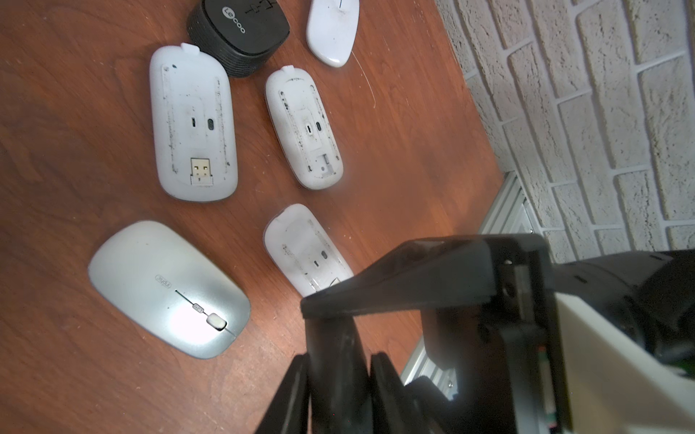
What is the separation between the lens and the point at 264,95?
0.24 metres

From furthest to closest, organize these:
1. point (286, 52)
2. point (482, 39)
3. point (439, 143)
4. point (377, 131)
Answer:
point (482, 39)
point (439, 143)
point (377, 131)
point (286, 52)

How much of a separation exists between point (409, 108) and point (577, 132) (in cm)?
34.4

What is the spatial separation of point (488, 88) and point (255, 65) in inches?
18.79

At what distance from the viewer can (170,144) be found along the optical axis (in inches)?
6.99

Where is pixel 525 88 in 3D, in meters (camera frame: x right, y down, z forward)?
(0.345, -0.238, 0.456)

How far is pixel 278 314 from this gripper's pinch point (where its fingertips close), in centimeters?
15.7

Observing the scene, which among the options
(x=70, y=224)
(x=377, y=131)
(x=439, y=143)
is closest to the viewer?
(x=70, y=224)

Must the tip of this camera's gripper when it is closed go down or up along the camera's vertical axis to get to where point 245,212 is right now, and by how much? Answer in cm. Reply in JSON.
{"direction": "up", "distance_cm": 6.0}

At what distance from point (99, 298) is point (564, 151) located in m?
0.71

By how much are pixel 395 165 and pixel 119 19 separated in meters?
0.30

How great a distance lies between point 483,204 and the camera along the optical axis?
18.89 inches

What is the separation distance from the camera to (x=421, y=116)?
38.5 centimetres

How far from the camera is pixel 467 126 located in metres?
0.46

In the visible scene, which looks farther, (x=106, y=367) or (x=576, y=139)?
(x=576, y=139)

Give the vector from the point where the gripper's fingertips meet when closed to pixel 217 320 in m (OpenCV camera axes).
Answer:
(-0.098, 0.021, 0.095)

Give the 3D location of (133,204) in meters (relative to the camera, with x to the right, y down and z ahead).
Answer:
(-0.157, -0.013, 0.182)

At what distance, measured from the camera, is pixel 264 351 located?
227mm

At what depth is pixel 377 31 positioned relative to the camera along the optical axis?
1.124 feet

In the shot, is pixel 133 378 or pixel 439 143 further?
pixel 439 143

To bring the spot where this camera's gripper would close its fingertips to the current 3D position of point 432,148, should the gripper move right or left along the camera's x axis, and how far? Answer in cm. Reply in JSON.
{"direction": "right", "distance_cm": 14.7}

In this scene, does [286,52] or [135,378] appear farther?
[286,52]

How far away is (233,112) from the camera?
0.740 ft

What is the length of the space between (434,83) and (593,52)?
23.9 centimetres

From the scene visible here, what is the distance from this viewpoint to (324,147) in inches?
9.73

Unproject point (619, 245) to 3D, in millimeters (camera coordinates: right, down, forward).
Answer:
(589, 42, 515)

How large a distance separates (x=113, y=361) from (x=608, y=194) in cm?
76.0
